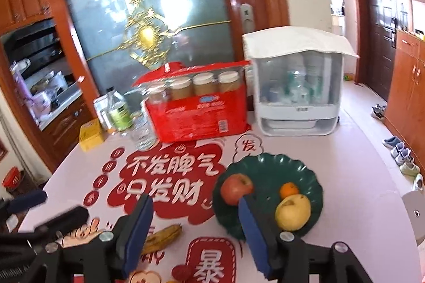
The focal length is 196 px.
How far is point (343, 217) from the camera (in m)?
0.304
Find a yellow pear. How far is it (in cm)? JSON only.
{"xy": [292, 211], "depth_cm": 29.8}
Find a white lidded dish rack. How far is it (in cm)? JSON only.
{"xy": [297, 84], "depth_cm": 44.1}
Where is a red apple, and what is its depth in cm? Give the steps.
Position in the image: (235, 187)
Edges: (223, 199), (248, 177)
Span in pixels = sqrt((248 - 223)^2 + (199 - 177)^2) = 33 px
Real span: about 6.8 cm
Distance from the camera = focal length * real span / span in pixels = 196 * 6.8 / 33 = 40.4 cm
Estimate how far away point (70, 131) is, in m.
1.478
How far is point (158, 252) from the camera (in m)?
0.352
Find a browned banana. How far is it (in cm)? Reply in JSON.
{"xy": [163, 238], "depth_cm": 34.8}
